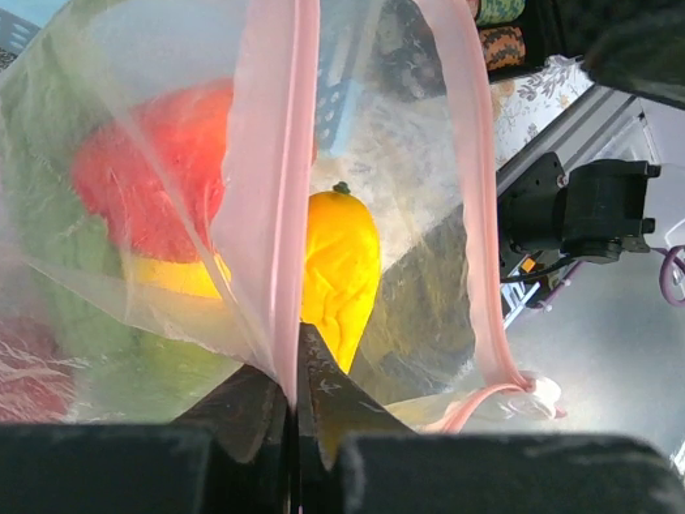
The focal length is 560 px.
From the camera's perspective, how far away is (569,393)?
2.237ft

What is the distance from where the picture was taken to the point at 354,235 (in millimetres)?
221

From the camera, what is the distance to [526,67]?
596 millimetres

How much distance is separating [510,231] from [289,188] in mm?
520

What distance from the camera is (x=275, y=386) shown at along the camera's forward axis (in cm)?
9.9

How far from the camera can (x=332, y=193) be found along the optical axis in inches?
8.77

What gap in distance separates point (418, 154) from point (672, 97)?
98 mm

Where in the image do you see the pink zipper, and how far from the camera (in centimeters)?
(274, 179), 11.4 centimeters

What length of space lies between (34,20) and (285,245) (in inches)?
11.50

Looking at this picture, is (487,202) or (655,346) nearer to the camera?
(487,202)

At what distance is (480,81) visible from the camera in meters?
0.189

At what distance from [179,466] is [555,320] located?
68.8 centimetres

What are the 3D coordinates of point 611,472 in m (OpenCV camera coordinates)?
(0.016, 0.013, 0.034)

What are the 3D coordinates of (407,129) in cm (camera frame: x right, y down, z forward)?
(2.3, -4.7, 20.9)

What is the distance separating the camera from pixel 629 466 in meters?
0.034

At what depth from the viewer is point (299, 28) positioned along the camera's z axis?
115 millimetres

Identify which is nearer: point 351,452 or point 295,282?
point 351,452

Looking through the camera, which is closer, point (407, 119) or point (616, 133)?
point (407, 119)
